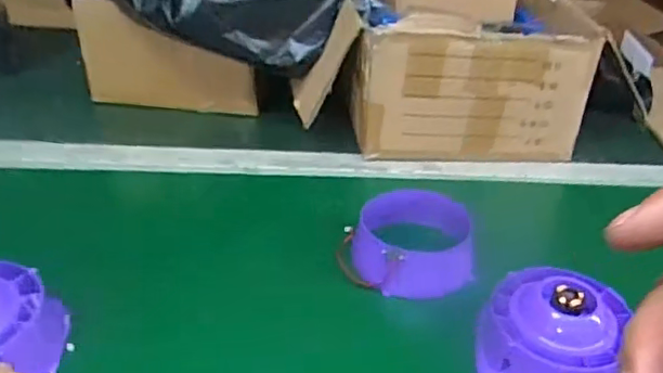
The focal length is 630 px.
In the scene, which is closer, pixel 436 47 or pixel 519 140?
pixel 436 47

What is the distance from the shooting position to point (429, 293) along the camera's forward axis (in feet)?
2.016

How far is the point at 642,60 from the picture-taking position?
976 mm

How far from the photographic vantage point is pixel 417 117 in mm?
775

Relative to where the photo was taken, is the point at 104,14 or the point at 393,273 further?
the point at 104,14

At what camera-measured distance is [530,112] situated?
78.1 cm

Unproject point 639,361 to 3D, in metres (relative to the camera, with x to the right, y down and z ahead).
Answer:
(0.081, 0.046, 0.153)

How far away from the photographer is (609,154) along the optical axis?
0.980 meters

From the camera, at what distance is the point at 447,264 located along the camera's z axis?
2.032ft

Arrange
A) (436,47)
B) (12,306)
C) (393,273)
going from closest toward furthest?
(12,306) < (393,273) < (436,47)

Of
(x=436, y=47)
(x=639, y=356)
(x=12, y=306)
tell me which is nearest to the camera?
(x=639, y=356)

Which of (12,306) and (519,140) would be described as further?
(519,140)

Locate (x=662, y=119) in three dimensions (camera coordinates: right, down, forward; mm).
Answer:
(584, -119, 1060)

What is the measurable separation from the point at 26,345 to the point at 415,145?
0.475m

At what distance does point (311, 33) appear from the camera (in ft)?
2.636

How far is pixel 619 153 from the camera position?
0.969 m

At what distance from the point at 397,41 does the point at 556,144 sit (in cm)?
26.3

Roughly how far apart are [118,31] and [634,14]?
1995mm

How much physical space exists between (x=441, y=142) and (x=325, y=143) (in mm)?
195

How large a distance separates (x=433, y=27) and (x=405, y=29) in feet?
0.104

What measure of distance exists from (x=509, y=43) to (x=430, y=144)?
0.500 feet

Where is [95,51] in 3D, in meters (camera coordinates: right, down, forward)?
(-0.295, -0.169, 0.879)

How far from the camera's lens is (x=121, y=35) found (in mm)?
882
